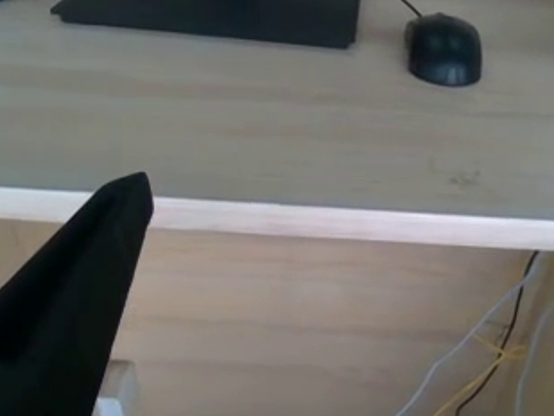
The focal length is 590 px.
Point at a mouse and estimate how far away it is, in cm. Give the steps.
Location: (441, 36)
Edge pixels: (407, 51), (481, 51)
Span in the image = 481 - 407 = 74 px
Actual span ≈ 4.8 cm
Depth = focal length · actual span / span in the image = 590 · 4.8 / 74 = 38.3 cm
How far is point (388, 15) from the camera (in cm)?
47.4
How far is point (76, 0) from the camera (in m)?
0.429
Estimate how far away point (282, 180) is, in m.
0.279
